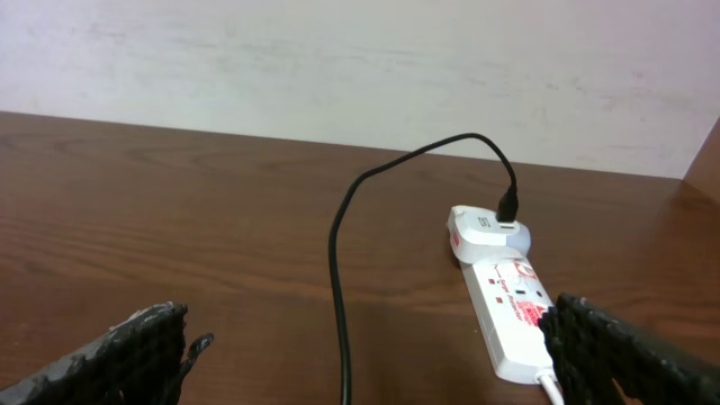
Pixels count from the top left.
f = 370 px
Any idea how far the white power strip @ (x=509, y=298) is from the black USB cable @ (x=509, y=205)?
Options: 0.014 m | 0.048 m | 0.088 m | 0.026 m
0.088 m
